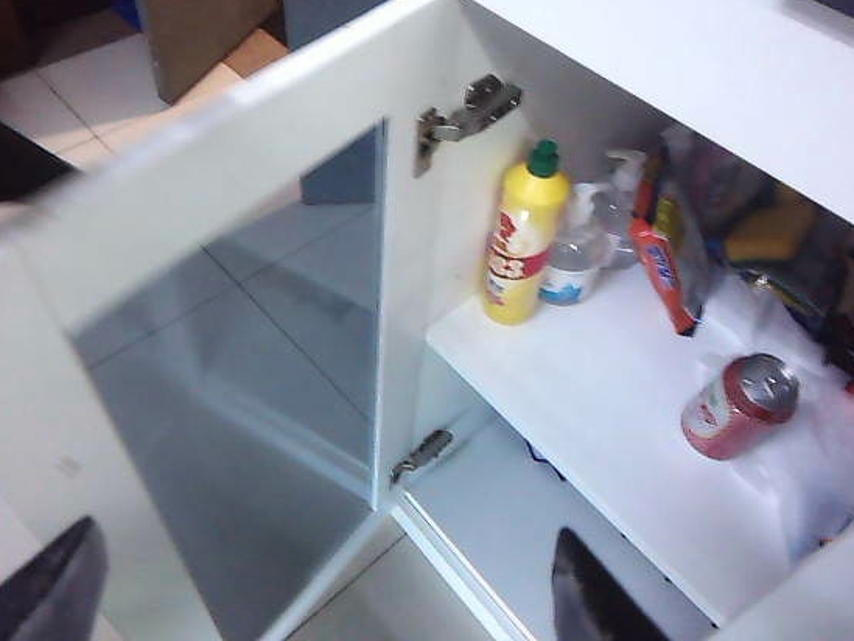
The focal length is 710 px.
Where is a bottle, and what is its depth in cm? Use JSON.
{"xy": [534, 185], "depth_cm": 64.3}
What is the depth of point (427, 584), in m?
1.065
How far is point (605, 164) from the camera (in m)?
0.777
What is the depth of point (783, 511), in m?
0.646
